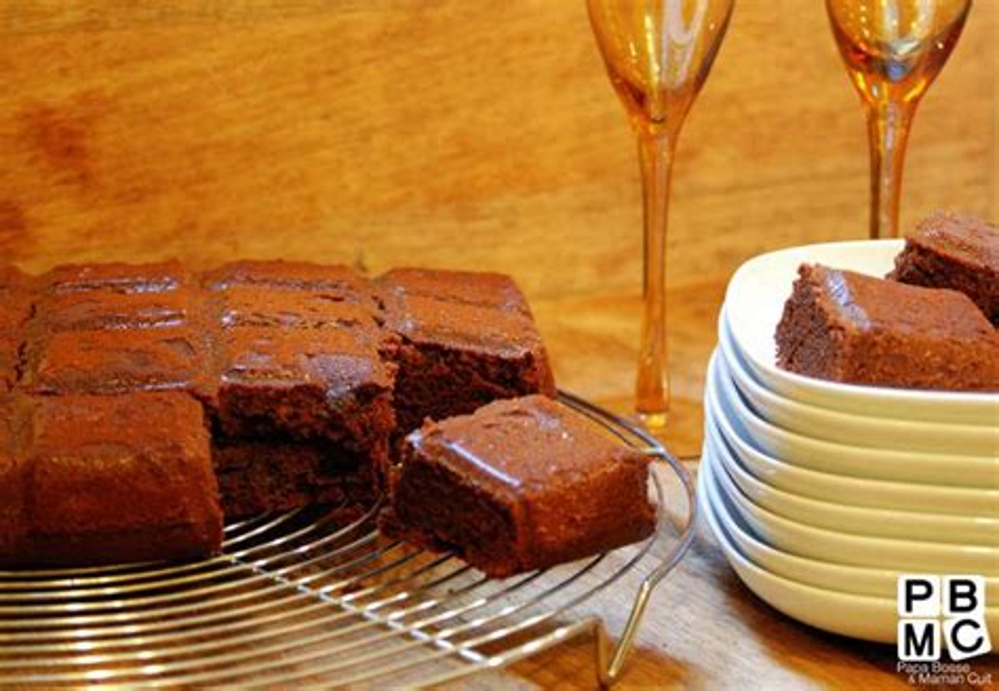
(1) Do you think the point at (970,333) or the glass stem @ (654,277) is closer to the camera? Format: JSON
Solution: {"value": "point at (970,333)"}
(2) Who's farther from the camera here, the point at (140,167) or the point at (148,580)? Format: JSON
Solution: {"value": "point at (140,167)"}
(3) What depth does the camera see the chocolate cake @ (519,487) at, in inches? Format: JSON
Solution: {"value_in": 25.2}
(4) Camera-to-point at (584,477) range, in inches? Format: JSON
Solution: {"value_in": 25.6}
